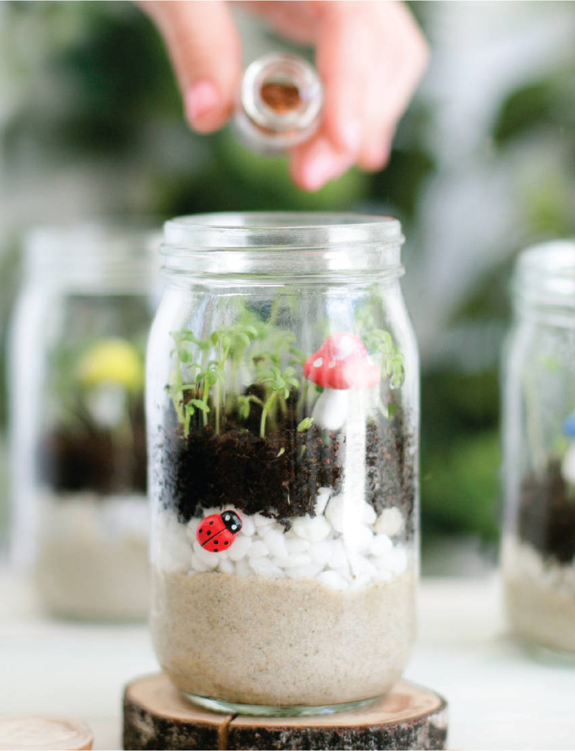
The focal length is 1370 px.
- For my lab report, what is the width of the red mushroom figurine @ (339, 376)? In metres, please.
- 0.024 metres.
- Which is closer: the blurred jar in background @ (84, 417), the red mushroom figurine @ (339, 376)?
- The red mushroom figurine.
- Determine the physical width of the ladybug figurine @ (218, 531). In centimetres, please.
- 1.2 centimetres.
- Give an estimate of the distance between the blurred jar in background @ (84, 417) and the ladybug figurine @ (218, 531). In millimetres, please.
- 222 millimetres.
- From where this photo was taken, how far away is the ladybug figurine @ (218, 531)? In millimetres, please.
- 438 millimetres.
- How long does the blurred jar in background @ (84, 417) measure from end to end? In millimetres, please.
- 184 millimetres.
